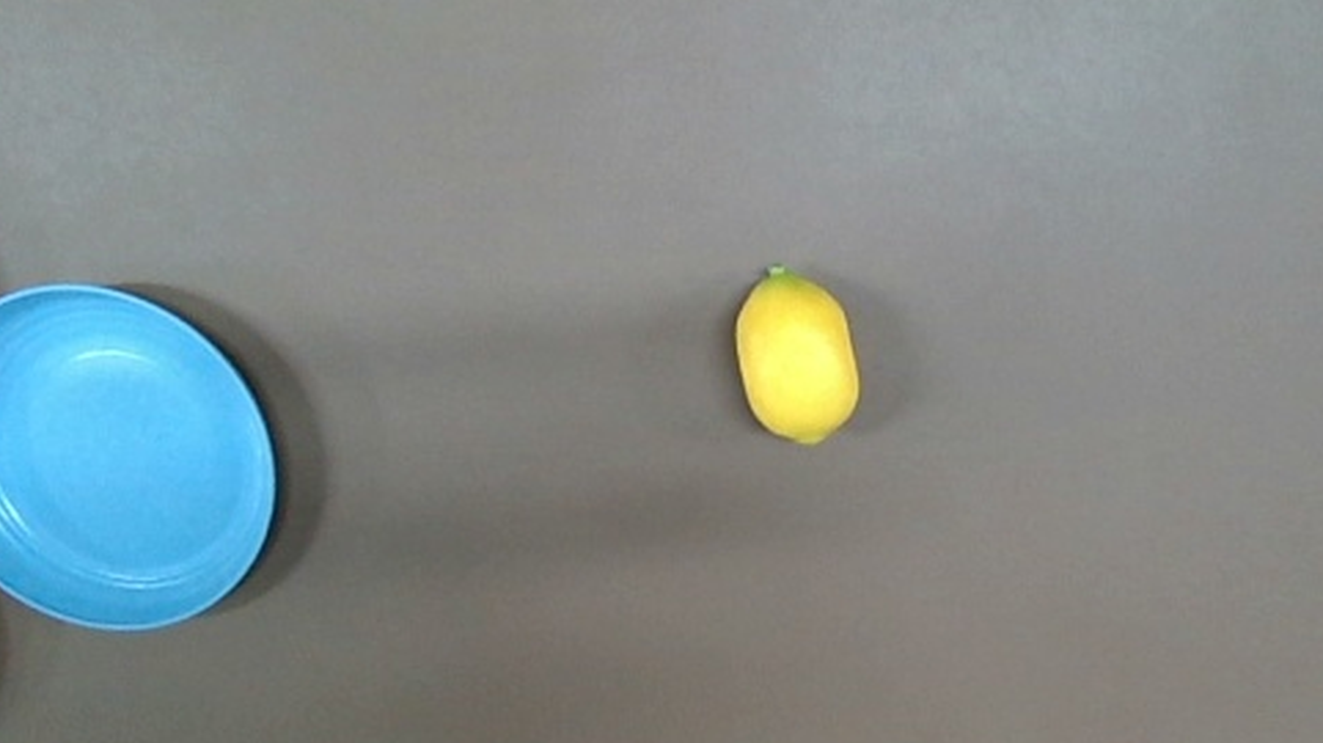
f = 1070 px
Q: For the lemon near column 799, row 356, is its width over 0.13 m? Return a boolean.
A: false
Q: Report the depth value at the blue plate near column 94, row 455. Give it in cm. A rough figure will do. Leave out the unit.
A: 60
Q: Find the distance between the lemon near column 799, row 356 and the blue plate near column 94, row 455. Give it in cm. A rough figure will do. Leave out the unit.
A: 41
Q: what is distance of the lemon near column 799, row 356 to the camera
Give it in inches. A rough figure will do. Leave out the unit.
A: 20
